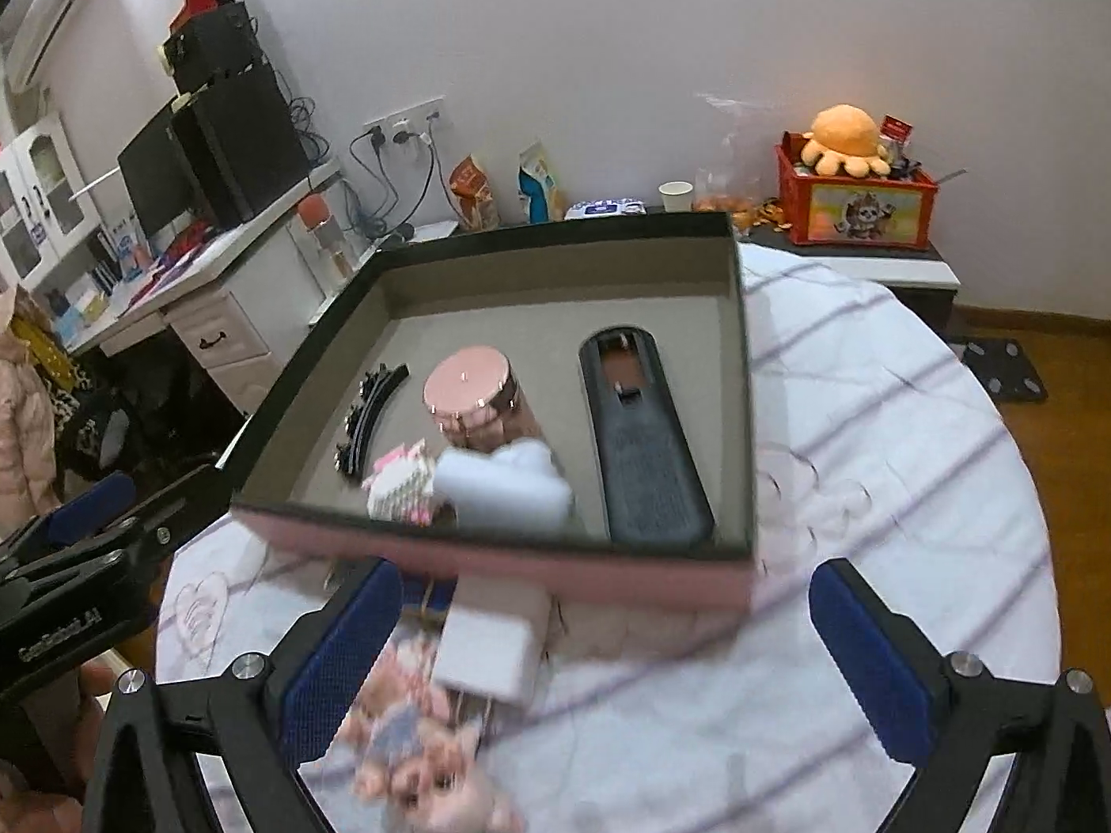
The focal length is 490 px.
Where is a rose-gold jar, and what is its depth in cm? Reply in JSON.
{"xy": [473, 394], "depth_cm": 21.8}
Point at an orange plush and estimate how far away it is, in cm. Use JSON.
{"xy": [842, 137], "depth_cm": 75.3}
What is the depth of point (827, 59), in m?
0.76
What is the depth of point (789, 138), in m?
0.87
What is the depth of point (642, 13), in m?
0.75
